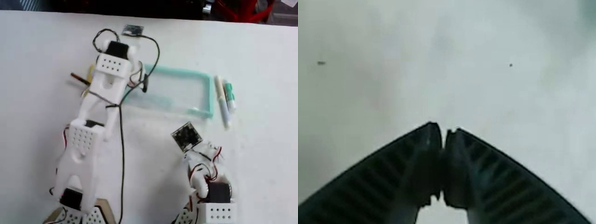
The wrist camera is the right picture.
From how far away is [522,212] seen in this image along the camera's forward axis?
0.100 metres

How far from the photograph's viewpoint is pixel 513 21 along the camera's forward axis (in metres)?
0.167

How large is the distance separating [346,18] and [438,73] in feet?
0.105

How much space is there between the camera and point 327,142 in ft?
0.477

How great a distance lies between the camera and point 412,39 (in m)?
0.155

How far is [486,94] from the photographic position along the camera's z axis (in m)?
0.163

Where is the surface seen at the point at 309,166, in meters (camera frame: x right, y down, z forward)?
(-0.037, 0.015, 0.144)

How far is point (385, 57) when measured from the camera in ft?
0.498

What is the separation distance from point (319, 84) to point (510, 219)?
73 millimetres

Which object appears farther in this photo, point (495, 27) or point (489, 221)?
point (495, 27)

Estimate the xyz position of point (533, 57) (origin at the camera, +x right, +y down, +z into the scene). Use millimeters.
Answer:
(29, -18, 170)

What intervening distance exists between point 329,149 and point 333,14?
38mm

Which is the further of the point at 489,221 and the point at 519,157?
the point at 519,157

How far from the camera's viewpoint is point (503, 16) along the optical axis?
0.544ft

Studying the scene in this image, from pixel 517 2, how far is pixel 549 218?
0.090m

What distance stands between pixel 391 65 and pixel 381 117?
0.052 feet

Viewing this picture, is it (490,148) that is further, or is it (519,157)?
(519,157)

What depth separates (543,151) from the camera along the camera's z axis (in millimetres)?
171

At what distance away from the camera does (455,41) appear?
16.0 cm

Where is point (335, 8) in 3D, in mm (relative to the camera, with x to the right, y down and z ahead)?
(-32, -30, 147)

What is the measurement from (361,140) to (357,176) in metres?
0.038
